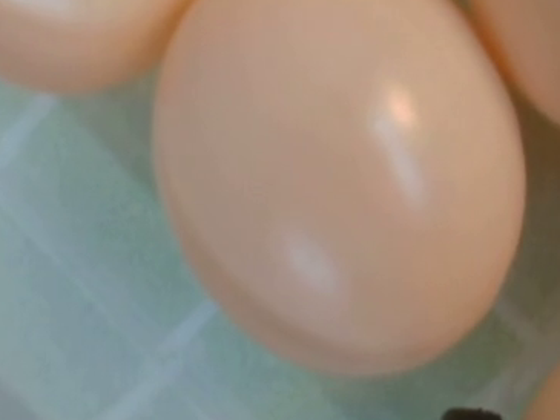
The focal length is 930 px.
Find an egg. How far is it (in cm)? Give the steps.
Location: (342, 161)
Endpoints: (177, 232), (500, 83)
Apparent span = √((500 - 177)² + (232 - 83)²) = 356 px
Real span ≈ 4.2 cm
Depth = focal length × real span / apparent span = 930 × 4.2 / 356 = 11.0 cm
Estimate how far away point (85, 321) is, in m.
0.168
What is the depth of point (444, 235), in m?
0.103
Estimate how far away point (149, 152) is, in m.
0.159
